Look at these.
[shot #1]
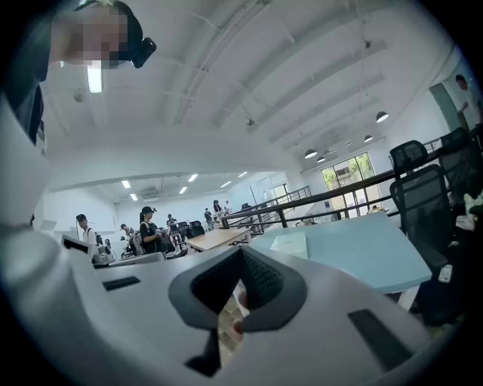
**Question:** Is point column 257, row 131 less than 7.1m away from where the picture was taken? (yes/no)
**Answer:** Yes.

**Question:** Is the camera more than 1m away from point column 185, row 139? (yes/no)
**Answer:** Yes.

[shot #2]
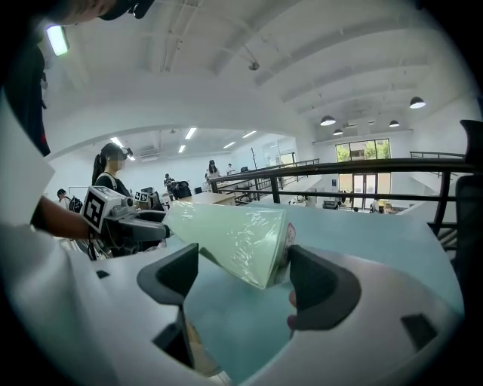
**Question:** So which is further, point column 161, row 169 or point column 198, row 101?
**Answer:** Point column 161, row 169.

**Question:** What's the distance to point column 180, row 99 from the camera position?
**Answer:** 1.80m.

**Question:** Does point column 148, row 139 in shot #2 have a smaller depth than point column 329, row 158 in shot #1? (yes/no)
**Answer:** Yes.

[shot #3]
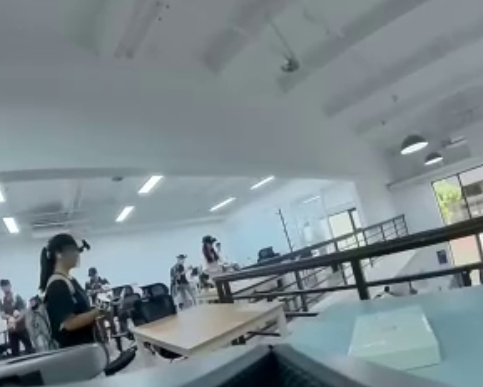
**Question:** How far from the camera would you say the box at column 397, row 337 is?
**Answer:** 0.57m.

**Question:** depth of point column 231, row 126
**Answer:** 3.44m.

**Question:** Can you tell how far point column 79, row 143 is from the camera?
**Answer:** 2.07m.

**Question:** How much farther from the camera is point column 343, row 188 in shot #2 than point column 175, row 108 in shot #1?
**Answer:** 4.35m.

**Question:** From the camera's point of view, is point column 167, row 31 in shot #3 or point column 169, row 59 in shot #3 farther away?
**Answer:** Point column 169, row 59 in shot #3.

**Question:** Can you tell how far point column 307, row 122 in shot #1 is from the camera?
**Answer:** 4.09m.

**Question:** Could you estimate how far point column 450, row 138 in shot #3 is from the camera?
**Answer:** 5.36m.

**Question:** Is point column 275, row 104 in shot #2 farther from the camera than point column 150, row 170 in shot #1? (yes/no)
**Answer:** Yes.

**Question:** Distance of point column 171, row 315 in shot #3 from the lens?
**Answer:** 2.35m.

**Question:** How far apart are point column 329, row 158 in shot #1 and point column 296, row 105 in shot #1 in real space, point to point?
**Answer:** 4.28m.

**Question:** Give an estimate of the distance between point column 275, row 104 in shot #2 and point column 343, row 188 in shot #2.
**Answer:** 7.07m.

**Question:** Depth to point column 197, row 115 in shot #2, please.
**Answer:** 2.07m.

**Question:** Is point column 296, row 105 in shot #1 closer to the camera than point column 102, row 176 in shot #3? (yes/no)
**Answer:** No.

